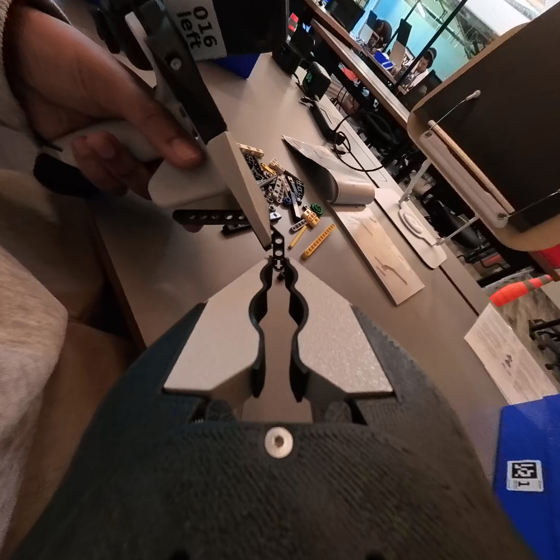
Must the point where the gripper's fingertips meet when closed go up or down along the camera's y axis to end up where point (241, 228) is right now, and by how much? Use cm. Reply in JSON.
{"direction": "up", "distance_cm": 4.0}

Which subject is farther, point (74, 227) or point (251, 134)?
point (251, 134)

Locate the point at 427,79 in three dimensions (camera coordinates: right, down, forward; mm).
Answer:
(1469, -1999, 2346)

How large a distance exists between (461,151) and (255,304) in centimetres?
50.6

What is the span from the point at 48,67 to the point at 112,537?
202 mm

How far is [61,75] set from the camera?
12.7 centimetres

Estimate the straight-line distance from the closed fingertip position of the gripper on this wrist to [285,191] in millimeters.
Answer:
210

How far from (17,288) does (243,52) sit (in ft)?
0.70

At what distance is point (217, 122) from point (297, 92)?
2.175 ft

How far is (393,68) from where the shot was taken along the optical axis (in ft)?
11.91

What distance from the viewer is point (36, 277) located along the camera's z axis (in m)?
0.14

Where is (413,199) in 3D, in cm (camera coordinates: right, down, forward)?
(208.2, -125.1, 365.7)

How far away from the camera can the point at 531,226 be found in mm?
368

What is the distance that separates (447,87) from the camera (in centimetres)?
42.4

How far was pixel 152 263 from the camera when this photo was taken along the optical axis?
181 millimetres

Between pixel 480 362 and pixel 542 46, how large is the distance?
0.52 meters

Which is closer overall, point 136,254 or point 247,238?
point 136,254

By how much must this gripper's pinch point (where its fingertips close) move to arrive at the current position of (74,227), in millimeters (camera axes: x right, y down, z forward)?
(-148, -23, 17)

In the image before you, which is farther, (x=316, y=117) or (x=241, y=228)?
(x=316, y=117)

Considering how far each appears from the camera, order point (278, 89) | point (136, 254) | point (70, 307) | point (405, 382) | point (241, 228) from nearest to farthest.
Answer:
point (405, 382)
point (70, 307)
point (136, 254)
point (241, 228)
point (278, 89)

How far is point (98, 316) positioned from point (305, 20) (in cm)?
279.1

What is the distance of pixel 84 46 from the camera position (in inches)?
4.88

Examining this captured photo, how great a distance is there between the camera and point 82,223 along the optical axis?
0.571ft

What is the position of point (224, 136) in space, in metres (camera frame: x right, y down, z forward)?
(-0.030, -0.077, 0.126)

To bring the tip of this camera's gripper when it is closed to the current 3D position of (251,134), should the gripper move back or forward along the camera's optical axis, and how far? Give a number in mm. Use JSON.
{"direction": "forward", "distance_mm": 220}

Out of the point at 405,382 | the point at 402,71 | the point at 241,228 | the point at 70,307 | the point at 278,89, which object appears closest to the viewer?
the point at 405,382

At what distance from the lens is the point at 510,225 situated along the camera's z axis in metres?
0.38
